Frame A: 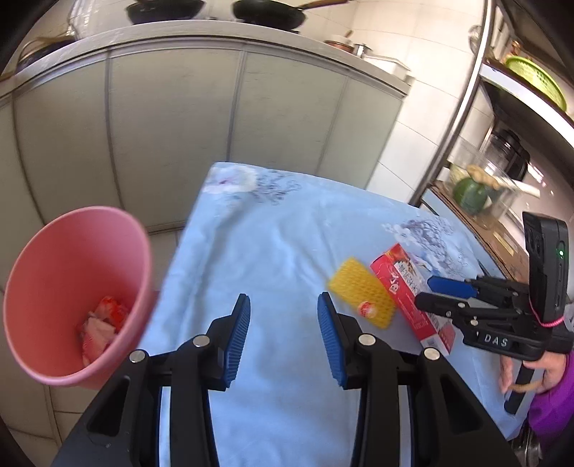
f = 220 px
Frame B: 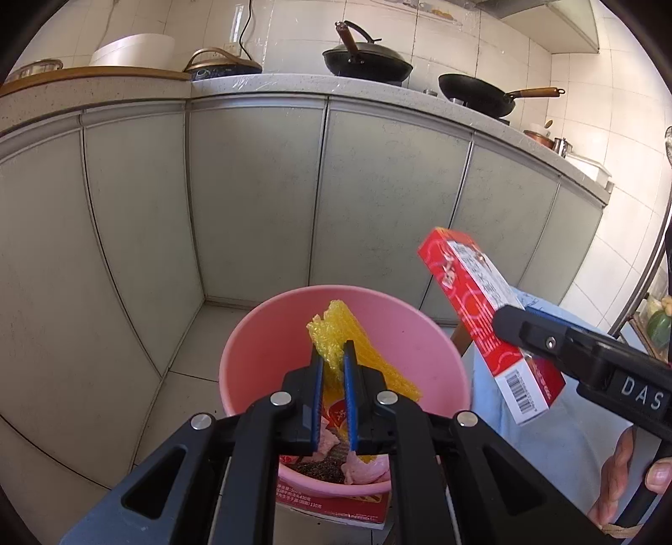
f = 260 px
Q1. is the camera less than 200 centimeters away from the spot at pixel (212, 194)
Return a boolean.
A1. True

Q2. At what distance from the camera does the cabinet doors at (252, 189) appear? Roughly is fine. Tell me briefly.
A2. 64 centimeters.

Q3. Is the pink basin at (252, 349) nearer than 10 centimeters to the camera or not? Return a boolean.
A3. False

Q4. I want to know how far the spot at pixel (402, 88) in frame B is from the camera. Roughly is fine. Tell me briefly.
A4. Maybe 47 centimeters.

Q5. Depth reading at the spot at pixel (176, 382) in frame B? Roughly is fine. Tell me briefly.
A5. About 60 centimeters.

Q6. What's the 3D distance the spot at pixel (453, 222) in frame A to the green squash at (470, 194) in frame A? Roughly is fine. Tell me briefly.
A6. roughly 9 centimeters

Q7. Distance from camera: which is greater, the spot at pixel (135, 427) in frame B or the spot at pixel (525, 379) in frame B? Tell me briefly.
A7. Looks like the spot at pixel (135, 427) in frame B.

